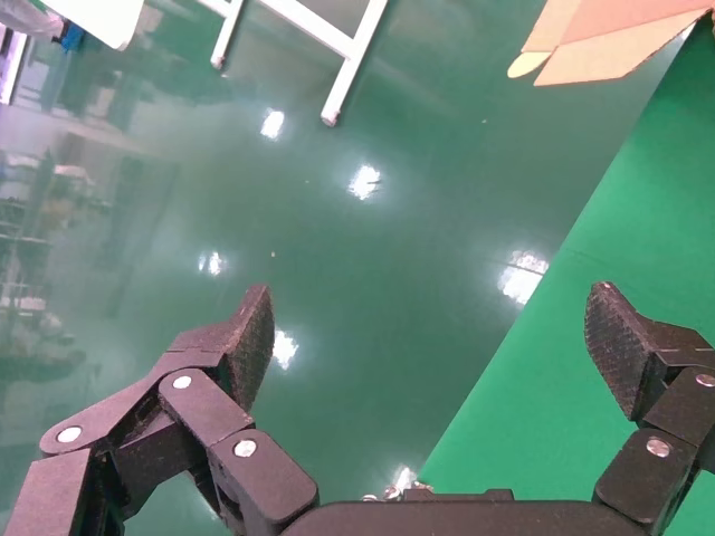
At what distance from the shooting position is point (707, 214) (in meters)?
0.28

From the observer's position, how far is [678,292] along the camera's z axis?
28.7 cm

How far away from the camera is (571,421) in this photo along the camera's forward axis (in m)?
0.33

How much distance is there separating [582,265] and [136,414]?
0.31 m

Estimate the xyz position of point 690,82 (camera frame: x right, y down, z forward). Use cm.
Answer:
(21.8, -12.2, 29.9)

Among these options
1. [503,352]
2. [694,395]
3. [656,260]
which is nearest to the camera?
[694,395]

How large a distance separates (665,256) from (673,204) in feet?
0.11

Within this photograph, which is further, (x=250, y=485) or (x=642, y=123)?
(x=642, y=123)

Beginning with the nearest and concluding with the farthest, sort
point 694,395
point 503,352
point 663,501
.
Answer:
1. point 663,501
2. point 694,395
3. point 503,352

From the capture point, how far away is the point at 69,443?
0.310 ft

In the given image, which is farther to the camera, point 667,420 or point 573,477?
point 573,477

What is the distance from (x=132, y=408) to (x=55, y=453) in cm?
1.5

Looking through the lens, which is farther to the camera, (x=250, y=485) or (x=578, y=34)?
(x=578, y=34)

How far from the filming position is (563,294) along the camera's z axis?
34.4cm

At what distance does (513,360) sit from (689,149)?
18.9 cm

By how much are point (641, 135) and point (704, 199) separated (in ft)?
0.20

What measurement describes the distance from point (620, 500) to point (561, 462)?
0.29 m

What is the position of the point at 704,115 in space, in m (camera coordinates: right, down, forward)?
(0.221, -0.098, 0.291)

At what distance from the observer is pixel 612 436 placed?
11.95 inches

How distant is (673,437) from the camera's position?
3.22 inches

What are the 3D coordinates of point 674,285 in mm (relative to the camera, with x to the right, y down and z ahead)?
(200, 11, 290)

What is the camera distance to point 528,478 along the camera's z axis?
0.34 metres

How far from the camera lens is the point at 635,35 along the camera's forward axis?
0.32 m
